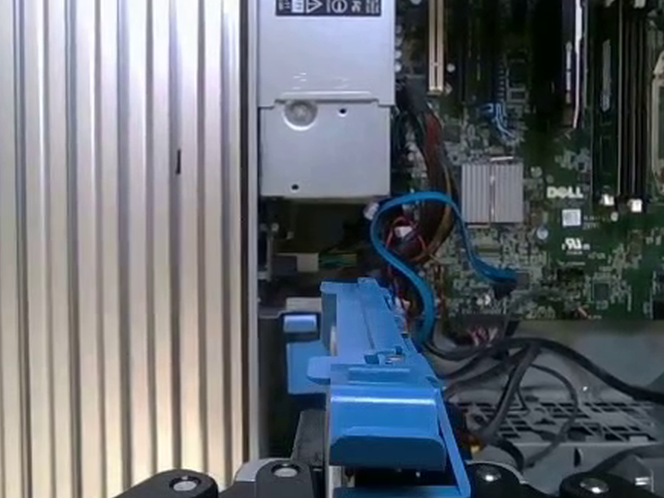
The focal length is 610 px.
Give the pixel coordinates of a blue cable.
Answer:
[376, 232]

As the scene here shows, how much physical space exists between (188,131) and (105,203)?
8.2cm

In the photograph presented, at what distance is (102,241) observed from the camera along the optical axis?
452mm

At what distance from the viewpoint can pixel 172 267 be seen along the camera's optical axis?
455 mm

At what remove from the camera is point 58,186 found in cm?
44.9

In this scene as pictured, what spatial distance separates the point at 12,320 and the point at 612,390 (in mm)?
455

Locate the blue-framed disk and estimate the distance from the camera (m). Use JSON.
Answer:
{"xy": [383, 393], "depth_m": 0.117}

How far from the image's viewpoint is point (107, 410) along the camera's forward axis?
45.5cm

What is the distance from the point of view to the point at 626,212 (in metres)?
0.440

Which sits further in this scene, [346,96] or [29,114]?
[29,114]

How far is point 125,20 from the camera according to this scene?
45.1cm

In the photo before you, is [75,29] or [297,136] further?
[75,29]

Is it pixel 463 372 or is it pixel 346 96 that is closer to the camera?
pixel 346 96

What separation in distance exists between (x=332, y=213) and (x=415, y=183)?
62mm

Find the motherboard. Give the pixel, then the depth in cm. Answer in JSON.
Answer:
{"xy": [623, 165], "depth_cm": 42.4}

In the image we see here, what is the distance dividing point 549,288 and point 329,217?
0.168 metres

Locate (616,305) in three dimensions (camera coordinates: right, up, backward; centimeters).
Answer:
(20.8, -4.1, -44.5)

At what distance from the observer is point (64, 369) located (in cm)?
45.3

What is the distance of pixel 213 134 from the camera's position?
455 millimetres

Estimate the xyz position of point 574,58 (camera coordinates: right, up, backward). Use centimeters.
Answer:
(14.6, 11.5, -36.5)
